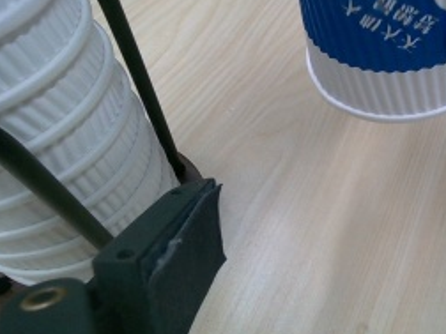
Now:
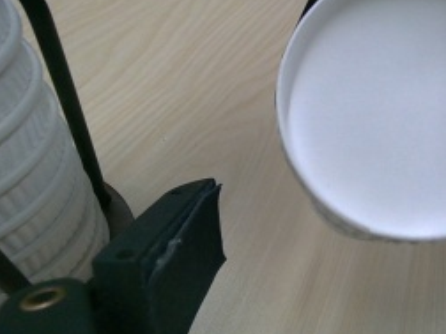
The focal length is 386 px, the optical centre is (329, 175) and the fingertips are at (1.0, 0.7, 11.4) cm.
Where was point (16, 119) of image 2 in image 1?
[94, 98]
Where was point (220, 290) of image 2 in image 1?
[287, 253]
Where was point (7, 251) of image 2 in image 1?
[99, 217]
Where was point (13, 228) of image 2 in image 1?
[102, 197]
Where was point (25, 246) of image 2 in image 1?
[114, 213]
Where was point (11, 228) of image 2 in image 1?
[101, 197]
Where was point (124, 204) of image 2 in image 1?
[197, 172]
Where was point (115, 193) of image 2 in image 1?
[188, 162]
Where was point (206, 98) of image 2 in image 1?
[268, 66]
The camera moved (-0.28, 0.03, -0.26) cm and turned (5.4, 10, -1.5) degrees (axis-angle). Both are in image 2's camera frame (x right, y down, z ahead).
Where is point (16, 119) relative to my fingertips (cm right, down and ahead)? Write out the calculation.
In image 1: (94, 98)
Lens distortion: small
Corrected for the turn = (94, 98) rotated by (-5.4, -10, 1.5) degrees = (-3, 120)
Disparity in x = -3 - 16 = -19 px
Pixels from centre = -3 - 329 = -332 px
Depth = (focal length × move right - pixels from centre × move ahead) / disparity = (386 × (-0.28) - (-332) × (-0.26)) / (-19) = (-108.08 - 86.32) / (-19) = -194.4 / (-19) = 10.2 cm
Right of the camera = (x - centre x) × depth / focal length = (16 - 329) × 10.2 / 386 = -8.3 cm
Down from the camera = (y - centre y) × depth / focal length = (119 - 175) × 10.2 / 386 = -1.5 cm
From the fingertips = (right, down, depth) - fingertips = (-8.3, -1.5, 10.2) - (1.0, 0.7, 11.4) = (-9.3, -2.2, -1.2) cm
Between the fingers? no
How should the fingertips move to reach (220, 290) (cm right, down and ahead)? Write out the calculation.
In image 1: (287, 253)
Lens distortion: small
Corrected for the turn = (287, 253) rotated by (-5.4, -10, 1.5) degrees = (212, 293)
Disparity in x = 212 - 220 = -8 px, too small to triangulate
Depth by eye ≈ 19.1 cm
Right of the camera = (x - centre x) × depth / focal length = (220 - 329) × 19.1 / 386 = -5.4 cm
Down from the camera = (y - centre y) × depth / focal length = (290 - 175) × 19.1 / 386 = 5.7 cm
From the fingertips = (right, down, depth) - fingertips = (-5.4, 5.7, 19.1) - (1.0, 0.7, 11.4) = (-6.4, 5.0, 7.7) cm
Between the fingers? no
